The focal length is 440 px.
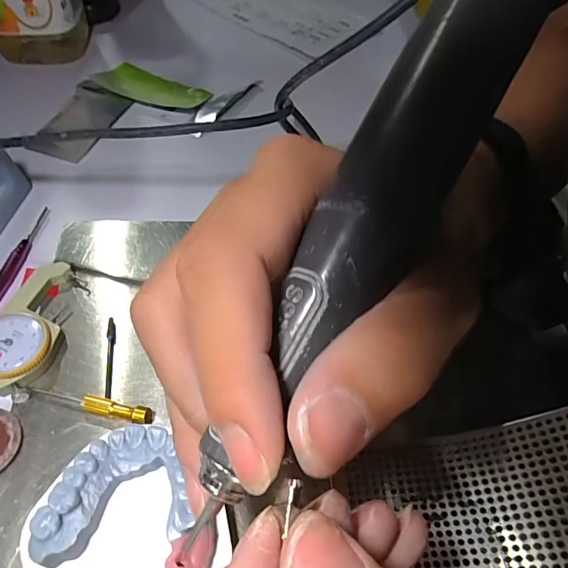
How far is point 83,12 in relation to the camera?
42.8cm

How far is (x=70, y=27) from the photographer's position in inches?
15.23

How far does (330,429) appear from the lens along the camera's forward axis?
0.277ft

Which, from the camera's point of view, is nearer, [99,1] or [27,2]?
[27,2]

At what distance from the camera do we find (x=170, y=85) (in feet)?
1.28

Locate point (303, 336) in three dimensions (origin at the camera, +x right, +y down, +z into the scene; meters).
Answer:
(0.004, 0.013, 0.101)

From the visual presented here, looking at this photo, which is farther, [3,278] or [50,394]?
[3,278]

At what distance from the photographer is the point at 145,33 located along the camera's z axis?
444mm

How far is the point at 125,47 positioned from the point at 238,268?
42.0 centimetres

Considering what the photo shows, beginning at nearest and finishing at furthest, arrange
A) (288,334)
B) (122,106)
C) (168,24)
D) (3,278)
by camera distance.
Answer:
(288,334) → (3,278) → (122,106) → (168,24)

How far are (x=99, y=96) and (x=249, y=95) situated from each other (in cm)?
12.0

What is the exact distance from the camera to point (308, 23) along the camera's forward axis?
48.1cm

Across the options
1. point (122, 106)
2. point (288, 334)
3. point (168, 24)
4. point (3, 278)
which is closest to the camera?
point (288, 334)

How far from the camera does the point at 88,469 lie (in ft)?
0.50

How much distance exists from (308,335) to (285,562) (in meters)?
0.05

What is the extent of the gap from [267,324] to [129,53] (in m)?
0.42

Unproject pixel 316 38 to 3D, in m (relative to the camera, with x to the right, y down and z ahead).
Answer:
(0.027, -0.224, 0.466)

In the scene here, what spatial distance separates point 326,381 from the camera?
0.09 meters

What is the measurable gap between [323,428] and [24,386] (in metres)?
0.18

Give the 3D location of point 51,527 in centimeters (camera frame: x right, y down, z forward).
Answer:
(-8.2, 8.6, 13.8)

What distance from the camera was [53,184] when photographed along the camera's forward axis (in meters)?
0.30

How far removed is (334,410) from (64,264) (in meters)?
0.21

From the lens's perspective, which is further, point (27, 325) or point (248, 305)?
point (27, 325)
